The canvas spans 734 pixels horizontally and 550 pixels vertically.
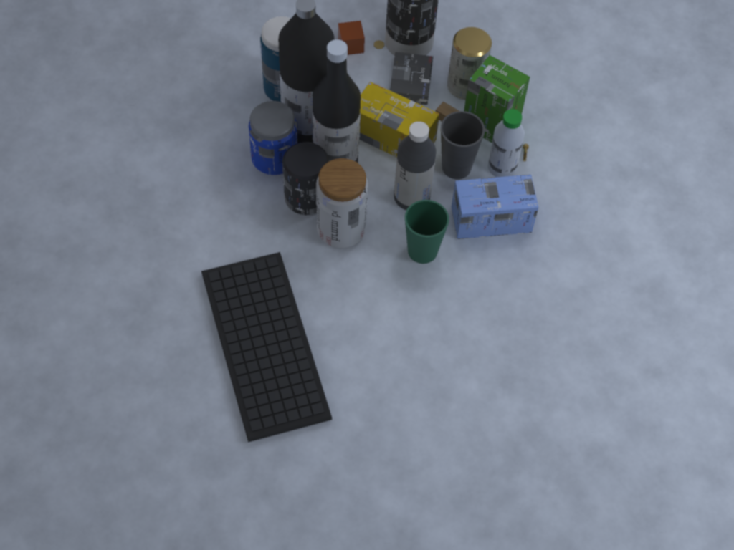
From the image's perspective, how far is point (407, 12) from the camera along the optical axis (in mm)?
2120

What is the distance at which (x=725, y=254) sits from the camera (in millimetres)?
2042

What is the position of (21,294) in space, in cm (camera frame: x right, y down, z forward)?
(-54.6, 3.1, 196.6)

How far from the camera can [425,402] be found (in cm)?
189.4

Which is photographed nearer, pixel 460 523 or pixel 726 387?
pixel 460 523

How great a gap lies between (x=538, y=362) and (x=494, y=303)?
121 mm

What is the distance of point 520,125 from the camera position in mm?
2012

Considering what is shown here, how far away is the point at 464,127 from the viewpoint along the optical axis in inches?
81.27

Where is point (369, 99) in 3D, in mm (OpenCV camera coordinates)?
(4, -294, 2085)

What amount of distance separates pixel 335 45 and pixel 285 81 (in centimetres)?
16.5

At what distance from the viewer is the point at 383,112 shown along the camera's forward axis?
2.073 meters

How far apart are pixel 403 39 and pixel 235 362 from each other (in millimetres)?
669

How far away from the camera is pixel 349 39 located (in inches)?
86.38

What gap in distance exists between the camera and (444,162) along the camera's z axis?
207.2 centimetres

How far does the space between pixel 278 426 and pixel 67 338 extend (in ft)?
1.196

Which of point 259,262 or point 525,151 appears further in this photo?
point 525,151
